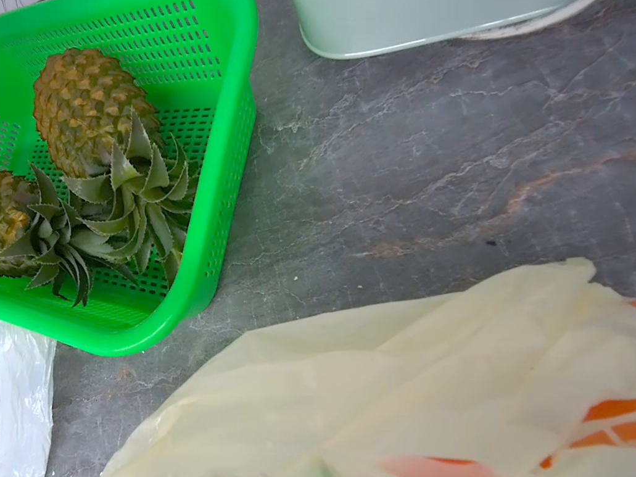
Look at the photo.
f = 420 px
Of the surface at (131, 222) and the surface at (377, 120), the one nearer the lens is the surface at (131, 222).
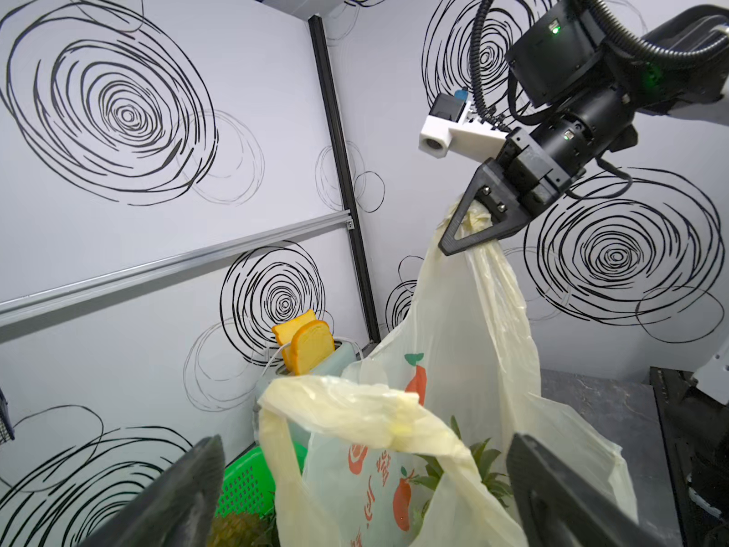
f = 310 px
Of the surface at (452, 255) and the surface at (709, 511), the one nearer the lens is the surface at (452, 255).
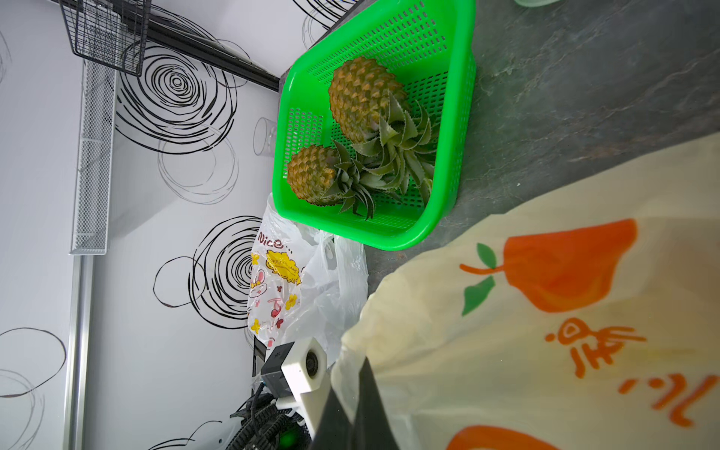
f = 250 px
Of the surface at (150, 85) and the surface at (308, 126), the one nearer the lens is the surface at (308, 126).
